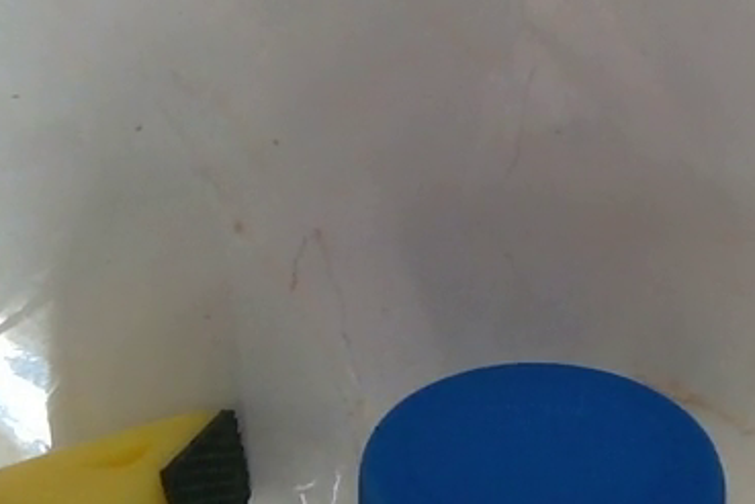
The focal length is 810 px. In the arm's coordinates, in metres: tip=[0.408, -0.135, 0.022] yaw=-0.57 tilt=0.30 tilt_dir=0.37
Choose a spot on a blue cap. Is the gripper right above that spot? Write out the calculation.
Blue cap: at (541, 496)
Where the gripper would land: (495, 435)
Gap right in the picture ≈ -0.003 m
Gap up in the picture ≈ 0.015 m, after correcting for the viewing angle (in raw pixels, the point is below the landing spot)
Picture right, in the arm's axes = (cos(yaw), sin(yaw)) = (cos(-0.57), sin(-0.57)) = (0.842, -0.540)
Picture up, in the arm's axes = (-sin(yaw), cos(yaw)) = (0.540, 0.842)
Move = gap right × picture right + gap up × picture up = -0.003 × (0.842, -0.540) + 0.015 × (0.540, 0.842) = (0.006, 0.014) m
New position = tip + move = (0.408, -0.135) + (0.006, 0.014) = (0.414, -0.121) m
Distance to move = √(0.006² + 0.014²) = 0.015 m
Lined up (within 0.02 m)? 0.015 < 0.02, so yes
